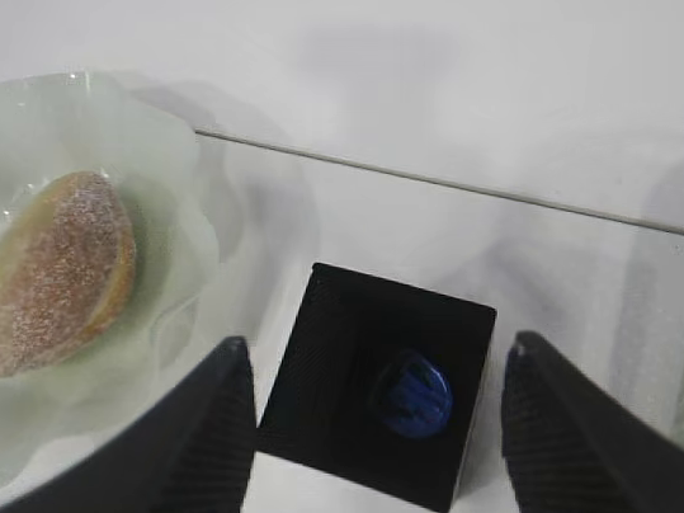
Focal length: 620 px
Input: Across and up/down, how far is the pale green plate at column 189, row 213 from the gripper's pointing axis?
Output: Left 9.3 cm, down 5.9 cm
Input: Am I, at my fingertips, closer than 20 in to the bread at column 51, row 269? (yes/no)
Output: Yes
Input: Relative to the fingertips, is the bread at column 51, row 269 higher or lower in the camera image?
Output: Higher
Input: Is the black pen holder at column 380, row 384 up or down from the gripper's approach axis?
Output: Down
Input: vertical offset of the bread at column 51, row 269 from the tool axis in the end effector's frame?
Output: Down 7.6 cm
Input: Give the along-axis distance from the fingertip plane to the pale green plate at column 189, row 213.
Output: Approx. 20.3 cm
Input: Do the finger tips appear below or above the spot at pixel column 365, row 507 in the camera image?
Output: Above
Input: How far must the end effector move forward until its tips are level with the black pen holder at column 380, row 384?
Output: Approx. 14.6 cm
